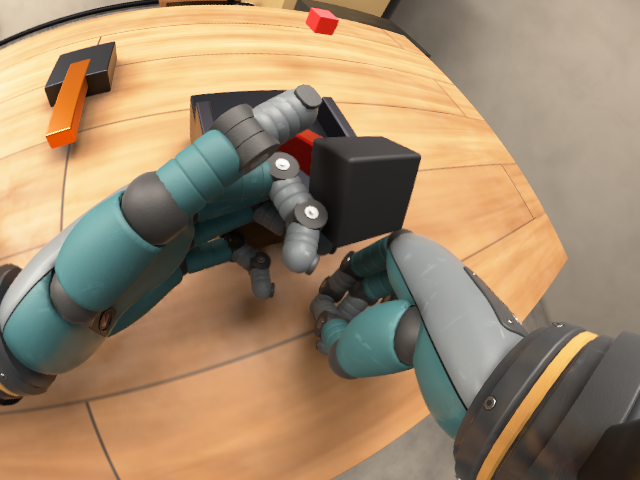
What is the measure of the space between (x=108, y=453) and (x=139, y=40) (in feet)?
1.561

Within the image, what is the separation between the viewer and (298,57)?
357 millimetres

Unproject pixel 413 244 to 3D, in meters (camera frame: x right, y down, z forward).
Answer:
(0.041, 0.002, 0.120)

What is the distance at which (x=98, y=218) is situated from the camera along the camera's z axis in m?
0.064

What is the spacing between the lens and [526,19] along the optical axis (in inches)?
42.55

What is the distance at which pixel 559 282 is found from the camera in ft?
4.676

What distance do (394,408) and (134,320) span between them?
0.191m

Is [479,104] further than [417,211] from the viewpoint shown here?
Yes

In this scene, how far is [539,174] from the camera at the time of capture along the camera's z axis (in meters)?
1.430

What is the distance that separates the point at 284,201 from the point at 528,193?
54.3 centimetres

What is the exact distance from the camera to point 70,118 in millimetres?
161

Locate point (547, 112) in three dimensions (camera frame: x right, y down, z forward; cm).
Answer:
(145.7, -81.6, 124.6)

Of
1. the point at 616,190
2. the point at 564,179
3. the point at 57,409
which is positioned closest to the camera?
the point at 57,409

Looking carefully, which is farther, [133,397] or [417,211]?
[417,211]

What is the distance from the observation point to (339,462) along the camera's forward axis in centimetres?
15.6

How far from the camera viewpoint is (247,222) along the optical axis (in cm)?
15.4

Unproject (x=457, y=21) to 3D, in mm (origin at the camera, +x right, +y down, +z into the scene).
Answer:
(1071, -1701, 1529)

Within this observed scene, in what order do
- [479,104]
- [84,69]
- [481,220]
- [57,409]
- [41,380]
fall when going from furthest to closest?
[479,104] > [481,220] > [84,69] > [57,409] > [41,380]

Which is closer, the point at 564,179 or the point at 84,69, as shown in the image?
the point at 84,69

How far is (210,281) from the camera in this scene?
0.185 m

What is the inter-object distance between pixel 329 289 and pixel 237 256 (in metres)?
0.065

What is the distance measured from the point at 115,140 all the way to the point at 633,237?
2161 mm

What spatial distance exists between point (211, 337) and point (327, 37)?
1.707 ft
